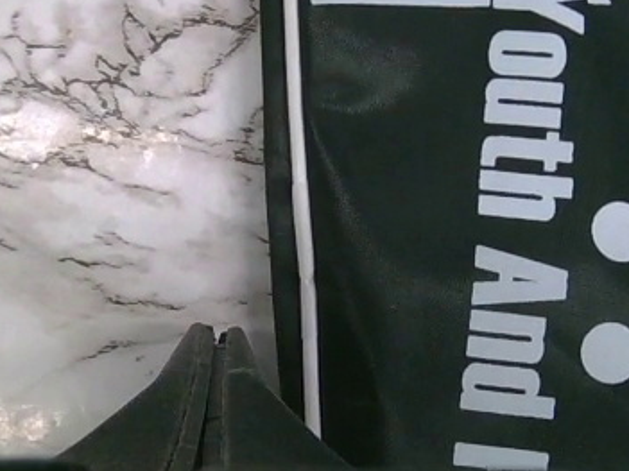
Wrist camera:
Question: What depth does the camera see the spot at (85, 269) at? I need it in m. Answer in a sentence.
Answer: In camera coordinates, the spot at (85, 269) has a depth of 0.154m.

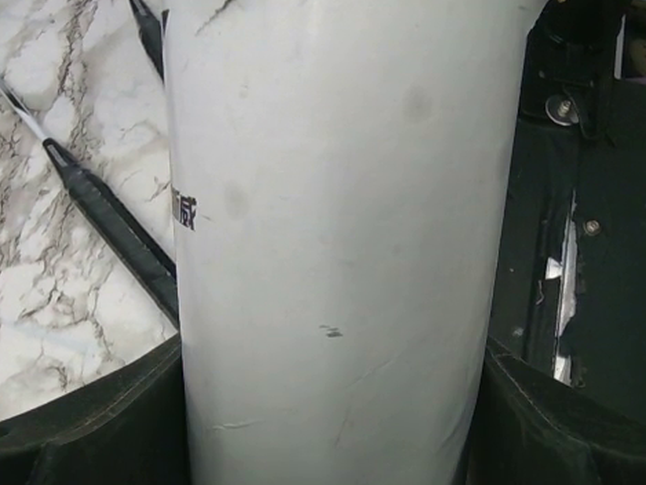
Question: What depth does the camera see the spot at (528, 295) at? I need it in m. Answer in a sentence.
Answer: In camera coordinates, the spot at (528, 295) has a depth of 0.352m.

